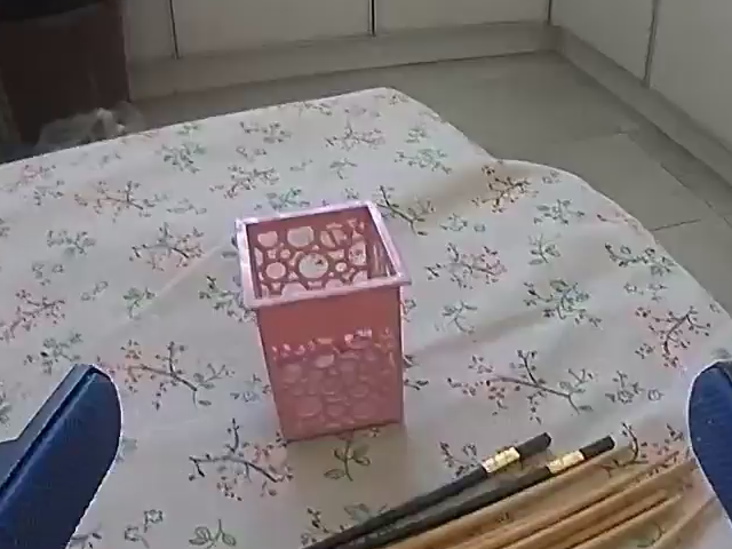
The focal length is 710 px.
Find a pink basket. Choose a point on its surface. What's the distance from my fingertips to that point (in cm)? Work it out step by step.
Where the fingertips would meet: pixel (406, 362), depth ≈ 13.1 cm
Pink basket: pixel (353, 361), depth ≈ 34.3 cm
Ahead = object depth - fingertip depth = 34.3 - 13.1 = 21.2 cm
Right of the fingertips ≈ -2.7 cm
Down from the fingertips ≈ 5.7 cm
Straight-line distance = √(ahead² + right² + down²) = √(21.2² + (-2.7)² + 5.7²) = 22.1 cm
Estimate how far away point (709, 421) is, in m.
0.10
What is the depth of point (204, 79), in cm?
139.2
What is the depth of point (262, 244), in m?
0.38
